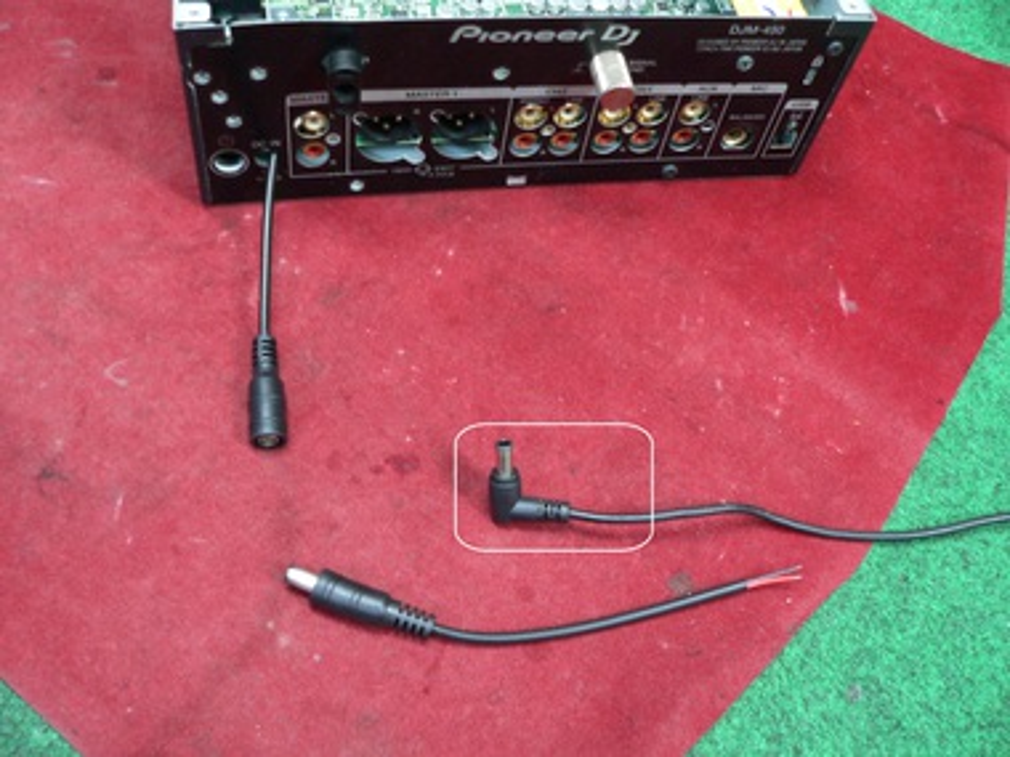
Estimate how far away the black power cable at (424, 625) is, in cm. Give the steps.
Edge pixels: (283, 580), (798, 580)
Real size ≈ 16.2 cm
Size in pixels = 798 - 283 = 515 px
Focal length ≈ 1050 px
Depth = focal length × real size / size in pixels = 1050 × 16.2 / 515 = 33.0 cm
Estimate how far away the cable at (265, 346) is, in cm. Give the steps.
Edge pixels: (271, 153), (269, 450)
Real size ≈ 10.5 cm
Size in pixels = √((271 - 269)² + (450 - 153)²) = 297 px
Depth = focal length × real size / size in pixels = 1050 × 10.5 / 297 = 37.1 cm
